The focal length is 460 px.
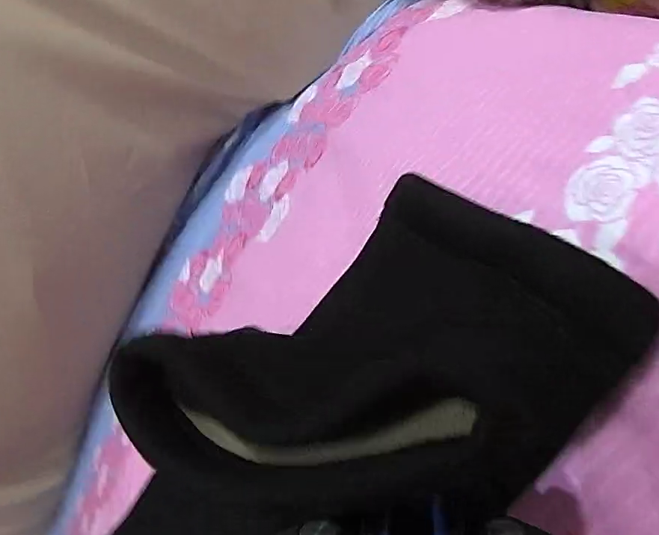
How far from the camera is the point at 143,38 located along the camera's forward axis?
0.313 m

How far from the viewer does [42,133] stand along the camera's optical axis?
1.073 feet

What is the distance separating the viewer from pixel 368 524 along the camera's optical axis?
83 millimetres

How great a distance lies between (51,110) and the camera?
1.056 feet

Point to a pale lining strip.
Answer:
(340, 444)

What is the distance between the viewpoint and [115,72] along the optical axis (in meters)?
0.327

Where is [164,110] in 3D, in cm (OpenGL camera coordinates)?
(-15.1, 14.1, -38.1)

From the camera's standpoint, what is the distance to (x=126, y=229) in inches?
17.33

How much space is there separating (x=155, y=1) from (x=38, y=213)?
204mm

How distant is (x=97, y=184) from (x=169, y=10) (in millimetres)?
167

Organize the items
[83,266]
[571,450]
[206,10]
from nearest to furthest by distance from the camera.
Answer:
1. [571,450]
2. [206,10]
3. [83,266]

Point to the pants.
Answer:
[414, 334]

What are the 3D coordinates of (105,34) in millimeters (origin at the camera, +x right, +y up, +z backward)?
(-181, 184, -299)

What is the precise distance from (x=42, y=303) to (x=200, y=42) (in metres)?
0.286

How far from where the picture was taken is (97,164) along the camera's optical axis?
37.6 cm

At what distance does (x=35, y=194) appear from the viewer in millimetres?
349

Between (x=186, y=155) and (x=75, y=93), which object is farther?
(x=186, y=155)

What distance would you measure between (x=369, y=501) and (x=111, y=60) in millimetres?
367
